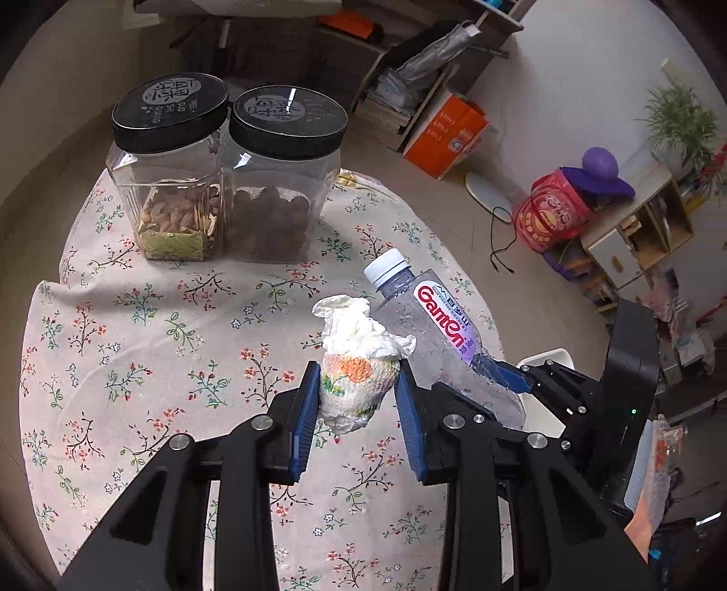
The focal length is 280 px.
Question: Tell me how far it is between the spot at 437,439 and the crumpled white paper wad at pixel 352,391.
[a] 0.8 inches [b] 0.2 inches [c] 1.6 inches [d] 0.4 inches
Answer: c

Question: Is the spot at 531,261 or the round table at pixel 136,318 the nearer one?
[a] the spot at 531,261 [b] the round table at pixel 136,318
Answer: b

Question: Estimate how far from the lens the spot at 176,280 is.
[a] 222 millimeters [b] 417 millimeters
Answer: a

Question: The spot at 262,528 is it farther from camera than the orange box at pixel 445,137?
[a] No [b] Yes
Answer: a

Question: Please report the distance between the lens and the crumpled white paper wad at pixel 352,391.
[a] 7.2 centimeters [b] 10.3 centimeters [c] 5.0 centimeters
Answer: b

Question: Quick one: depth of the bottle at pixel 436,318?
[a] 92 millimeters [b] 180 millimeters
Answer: b

